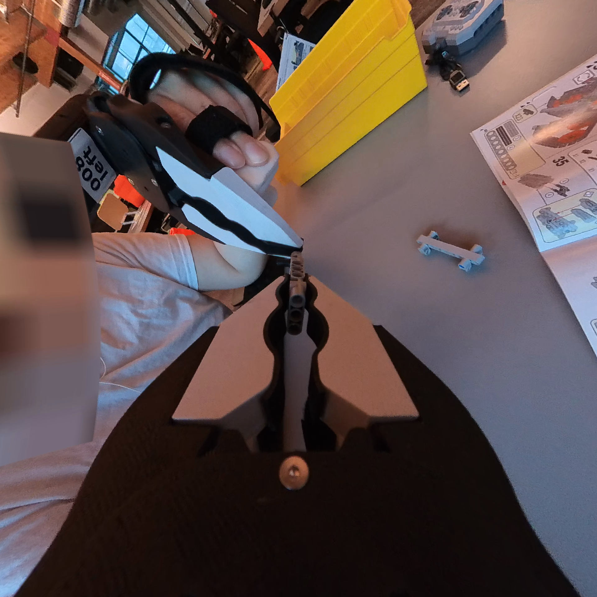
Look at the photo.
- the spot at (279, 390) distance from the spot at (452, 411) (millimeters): 312
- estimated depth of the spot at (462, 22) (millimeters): 331
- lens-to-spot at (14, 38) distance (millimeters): 4310
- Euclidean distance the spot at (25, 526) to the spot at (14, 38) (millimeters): 7749
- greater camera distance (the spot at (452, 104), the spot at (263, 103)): spot at (263, 103)
